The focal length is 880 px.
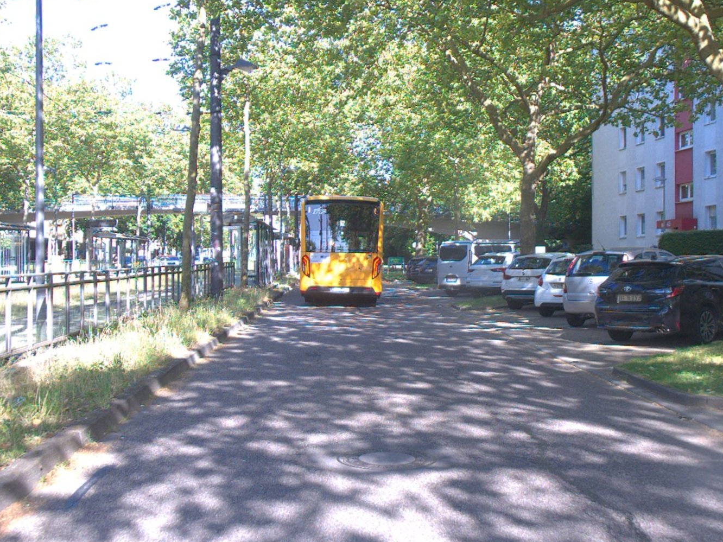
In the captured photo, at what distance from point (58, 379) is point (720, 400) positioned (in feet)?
21.7

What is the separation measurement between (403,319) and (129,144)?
40851 mm

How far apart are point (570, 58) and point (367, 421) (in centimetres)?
2553

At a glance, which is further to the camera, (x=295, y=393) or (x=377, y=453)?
(x=295, y=393)

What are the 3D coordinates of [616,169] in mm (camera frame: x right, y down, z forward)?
(16897, -6447, 58231)

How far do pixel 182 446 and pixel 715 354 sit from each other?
7.83 metres

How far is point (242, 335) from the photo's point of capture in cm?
1639

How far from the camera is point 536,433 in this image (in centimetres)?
767

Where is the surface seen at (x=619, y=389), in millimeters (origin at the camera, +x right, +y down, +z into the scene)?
(2981, 1304, 10190)

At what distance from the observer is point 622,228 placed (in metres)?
57.9

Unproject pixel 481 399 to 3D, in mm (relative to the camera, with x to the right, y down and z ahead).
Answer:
(1273, 1304, 9364)

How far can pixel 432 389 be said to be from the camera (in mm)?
10155

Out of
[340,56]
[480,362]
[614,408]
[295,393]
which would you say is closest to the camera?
[614,408]

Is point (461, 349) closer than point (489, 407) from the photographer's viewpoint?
No

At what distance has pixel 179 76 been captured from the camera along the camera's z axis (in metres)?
32.4

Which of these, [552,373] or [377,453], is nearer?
[377,453]

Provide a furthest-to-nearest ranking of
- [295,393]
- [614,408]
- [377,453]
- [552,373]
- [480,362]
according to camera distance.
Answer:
[480,362], [552,373], [295,393], [614,408], [377,453]

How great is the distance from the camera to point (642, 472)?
6234mm

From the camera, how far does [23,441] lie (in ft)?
21.0

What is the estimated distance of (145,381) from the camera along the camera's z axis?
9.46 metres

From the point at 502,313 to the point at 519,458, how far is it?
642 inches

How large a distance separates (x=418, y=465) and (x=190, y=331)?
315 inches

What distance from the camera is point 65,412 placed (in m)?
7.51
